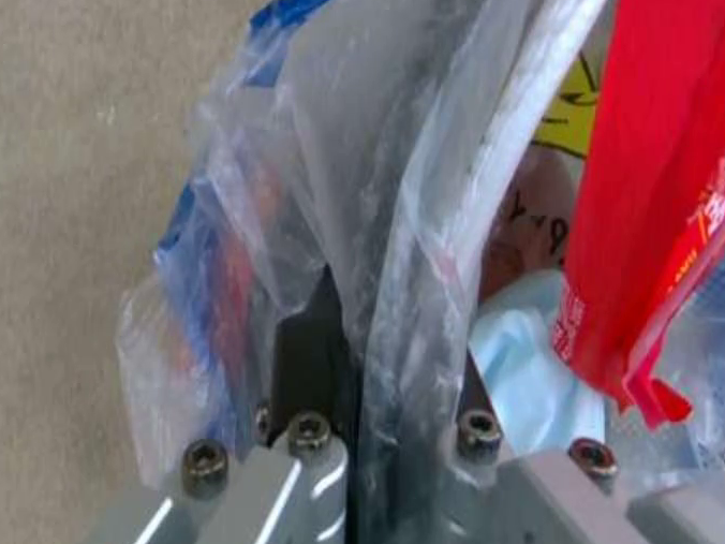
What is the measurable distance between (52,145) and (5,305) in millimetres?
100

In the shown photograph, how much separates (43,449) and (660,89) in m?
0.43

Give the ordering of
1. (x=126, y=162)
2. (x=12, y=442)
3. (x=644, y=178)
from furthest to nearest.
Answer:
1. (x=126, y=162)
2. (x=12, y=442)
3. (x=644, y=178)

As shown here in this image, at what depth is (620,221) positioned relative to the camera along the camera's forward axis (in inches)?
4.94

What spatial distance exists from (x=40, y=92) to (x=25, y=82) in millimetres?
12

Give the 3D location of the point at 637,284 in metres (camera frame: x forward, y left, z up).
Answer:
(0.132, -0.065, -0.003)

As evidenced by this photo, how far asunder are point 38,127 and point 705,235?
1.405ft

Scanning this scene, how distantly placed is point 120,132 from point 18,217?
95 mm

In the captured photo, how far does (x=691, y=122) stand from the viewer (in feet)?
0.34

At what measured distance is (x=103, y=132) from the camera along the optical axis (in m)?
0.42

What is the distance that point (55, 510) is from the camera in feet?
1.26

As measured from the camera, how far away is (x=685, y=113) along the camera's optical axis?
0.10m

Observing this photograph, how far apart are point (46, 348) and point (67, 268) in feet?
0.16

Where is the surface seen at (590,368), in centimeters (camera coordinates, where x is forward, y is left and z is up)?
(15.7, -6.5, -2.1)

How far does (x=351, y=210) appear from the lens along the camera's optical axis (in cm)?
11.2

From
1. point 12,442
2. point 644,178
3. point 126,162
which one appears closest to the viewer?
point 644,178

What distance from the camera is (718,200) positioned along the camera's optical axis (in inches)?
5.00

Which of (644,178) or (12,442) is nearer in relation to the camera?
(644,178)

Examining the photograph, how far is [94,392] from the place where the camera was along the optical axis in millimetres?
402

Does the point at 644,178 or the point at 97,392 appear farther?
the point at 97,392

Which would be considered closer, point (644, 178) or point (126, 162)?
point (644, 178)

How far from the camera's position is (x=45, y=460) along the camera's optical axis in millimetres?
380

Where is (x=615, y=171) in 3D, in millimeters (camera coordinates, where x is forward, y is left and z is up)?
(122, -55, 16)
